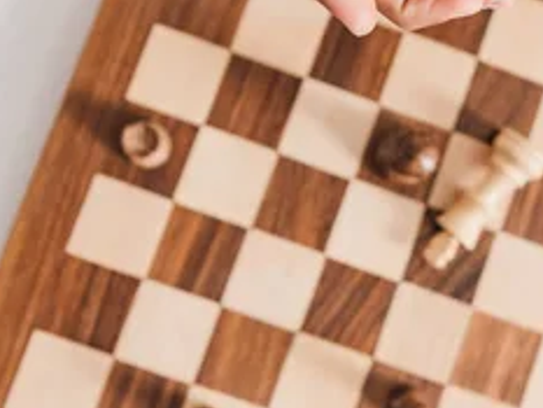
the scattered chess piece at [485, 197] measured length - 7 cm
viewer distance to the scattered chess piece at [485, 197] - 91 cm
